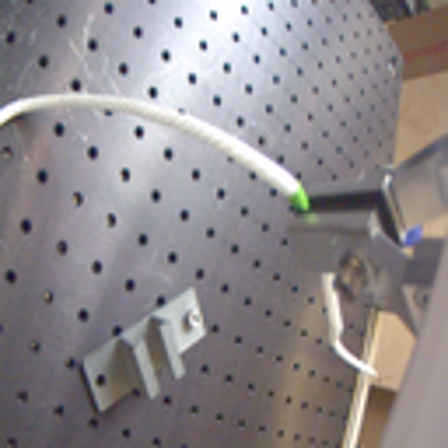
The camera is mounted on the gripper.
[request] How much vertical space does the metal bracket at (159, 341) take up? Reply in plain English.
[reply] As it sits, the metal bracket at (159, 341) is 2.9 cm tall.
